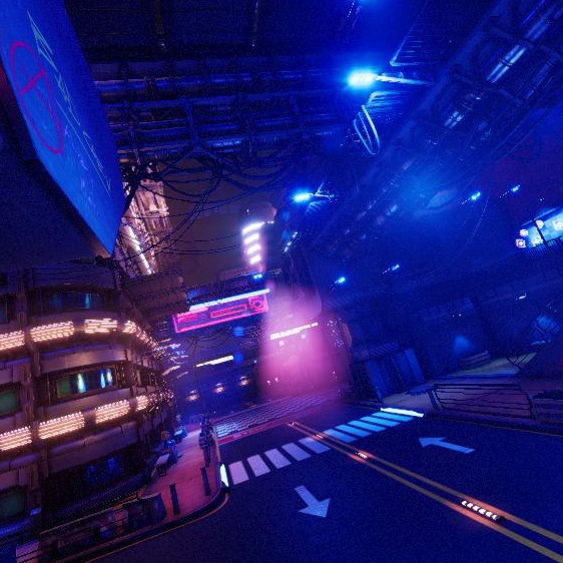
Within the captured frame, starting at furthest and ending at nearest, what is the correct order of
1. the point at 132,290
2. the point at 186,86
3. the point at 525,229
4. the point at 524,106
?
the point at 525,229 → the point at 132,290 → the point at 186,86 → the point at 524,106

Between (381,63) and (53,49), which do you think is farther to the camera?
(381,63)

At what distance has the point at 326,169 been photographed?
3432 centimetres

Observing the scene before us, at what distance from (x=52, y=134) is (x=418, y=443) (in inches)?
604

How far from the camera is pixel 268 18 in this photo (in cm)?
1441

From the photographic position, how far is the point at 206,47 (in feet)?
48.0

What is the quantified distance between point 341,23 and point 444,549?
57001 mm

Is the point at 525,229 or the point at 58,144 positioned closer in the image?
the point at 58,144

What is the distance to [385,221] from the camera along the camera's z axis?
1988cm

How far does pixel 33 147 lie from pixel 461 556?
10.0 meters

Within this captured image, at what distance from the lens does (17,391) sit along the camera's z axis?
1580 centimetres

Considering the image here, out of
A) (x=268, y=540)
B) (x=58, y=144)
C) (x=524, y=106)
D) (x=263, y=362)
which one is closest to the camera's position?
(x=58, y=144)

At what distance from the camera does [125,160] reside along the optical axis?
1334cm

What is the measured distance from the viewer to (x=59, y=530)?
1150 cm

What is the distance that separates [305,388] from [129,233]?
3205cm

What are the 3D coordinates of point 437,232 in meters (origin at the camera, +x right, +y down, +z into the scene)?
(14.37, -4.53, 30.46)

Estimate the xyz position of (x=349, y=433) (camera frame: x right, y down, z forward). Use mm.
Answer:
(3625, 8229, 17755)

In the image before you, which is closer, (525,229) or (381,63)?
(381,63)

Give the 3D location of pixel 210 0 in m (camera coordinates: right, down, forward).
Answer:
(-2.95, -11.67, 12.99)

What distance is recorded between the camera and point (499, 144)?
12.0m

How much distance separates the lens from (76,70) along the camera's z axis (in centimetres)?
699

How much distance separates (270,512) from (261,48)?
63.9 feet

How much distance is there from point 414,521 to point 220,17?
63.2 ft
